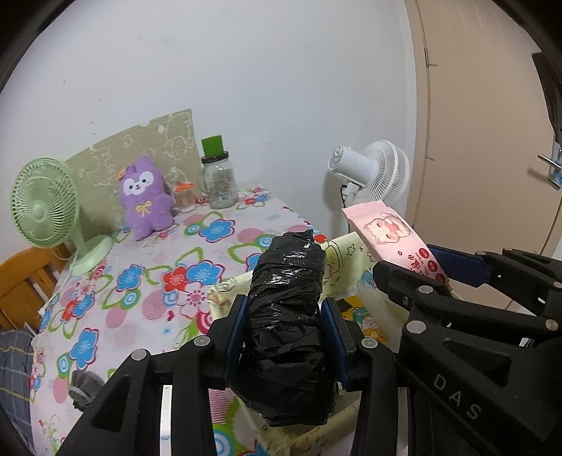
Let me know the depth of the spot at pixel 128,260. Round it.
Roughly 16 in.
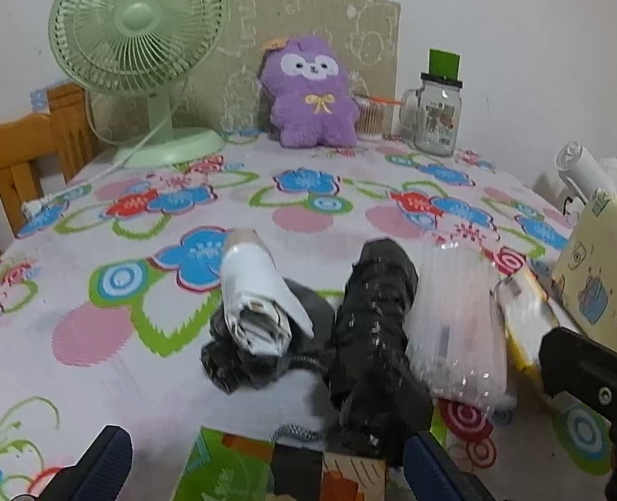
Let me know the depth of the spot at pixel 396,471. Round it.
Roughly 5 in.
